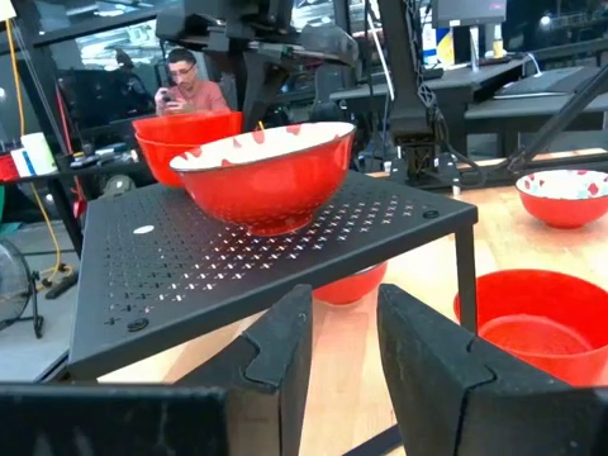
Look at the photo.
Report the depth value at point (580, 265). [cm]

Estimated at 44.8 centimetres.

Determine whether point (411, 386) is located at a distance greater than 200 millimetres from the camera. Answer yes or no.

No.

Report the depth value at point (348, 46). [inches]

I'd say 13.5 inches.

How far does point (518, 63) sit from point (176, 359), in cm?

It comes to 150.0 centimetres.

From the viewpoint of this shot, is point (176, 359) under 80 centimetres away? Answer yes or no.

Yes.

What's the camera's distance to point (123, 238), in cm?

It's roughly 30.8 centimetres from the lens.

